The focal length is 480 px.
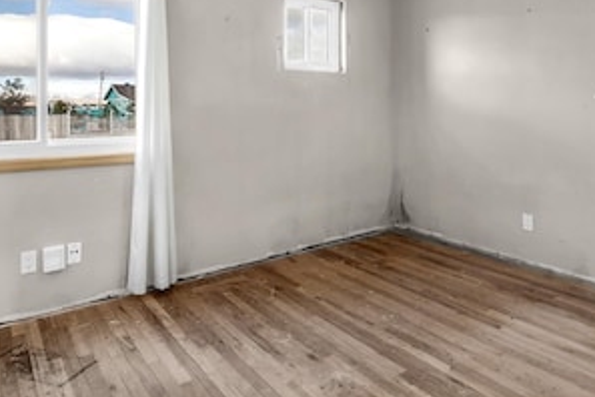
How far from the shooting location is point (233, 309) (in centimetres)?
305

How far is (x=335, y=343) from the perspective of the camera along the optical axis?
2659mm

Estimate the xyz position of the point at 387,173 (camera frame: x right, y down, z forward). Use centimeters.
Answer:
(90, -30, 475)

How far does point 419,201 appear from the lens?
4.62 meters

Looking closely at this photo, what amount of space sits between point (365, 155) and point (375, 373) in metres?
2.51

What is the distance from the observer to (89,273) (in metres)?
3.11

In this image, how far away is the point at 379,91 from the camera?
4.55m

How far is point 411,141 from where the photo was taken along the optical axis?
456 cm

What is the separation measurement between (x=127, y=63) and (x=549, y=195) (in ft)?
10.4

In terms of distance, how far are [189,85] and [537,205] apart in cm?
274

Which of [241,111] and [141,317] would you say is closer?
[141,317]

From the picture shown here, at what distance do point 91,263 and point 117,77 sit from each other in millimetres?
1188

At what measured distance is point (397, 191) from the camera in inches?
189

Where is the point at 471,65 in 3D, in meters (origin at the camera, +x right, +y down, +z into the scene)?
(1.49, -1.16, 3.89)

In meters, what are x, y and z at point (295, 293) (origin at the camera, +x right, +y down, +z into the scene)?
(-0.01, 0.58, 3.29)

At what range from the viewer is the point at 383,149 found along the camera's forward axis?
4.68m

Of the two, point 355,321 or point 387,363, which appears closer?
point 387,363

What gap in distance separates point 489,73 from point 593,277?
5.43 ft

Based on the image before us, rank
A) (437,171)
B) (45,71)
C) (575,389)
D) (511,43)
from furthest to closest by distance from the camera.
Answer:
(437,171)
(511,43)
(45,71)
(575,389)

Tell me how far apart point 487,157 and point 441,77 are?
828mm

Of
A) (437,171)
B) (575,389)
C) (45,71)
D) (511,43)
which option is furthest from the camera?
(437,171)

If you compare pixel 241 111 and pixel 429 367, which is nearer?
pixel 429 367

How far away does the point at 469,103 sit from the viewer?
3973mm
